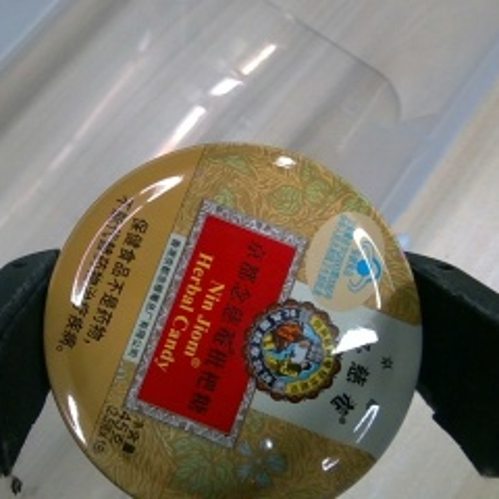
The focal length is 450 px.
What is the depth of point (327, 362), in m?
0.077
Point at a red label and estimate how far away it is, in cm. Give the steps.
Location: (196, 381)
Opposite edges: (183, 415), (253, 232)
Size in the image = sqrt((253 - 183)^2 + (415 - 232)^2) = 196 px
True size: about 3.3 cm
Depth = focal length * true size / size in the image = 450 * 3.3 / 196 = 7.6 cm
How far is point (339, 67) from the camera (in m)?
0.257
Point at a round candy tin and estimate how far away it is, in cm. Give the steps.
Location: (231, 323)
Opposite edges: (46, 320), (418, 320)
Size in the image = 418 - 46 = 372 px
True size: about 6.5 cm
Depth = focal length * true size / size in the image = 450 * 6.5 / 372 = 7.9 cm
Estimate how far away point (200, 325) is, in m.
0.077
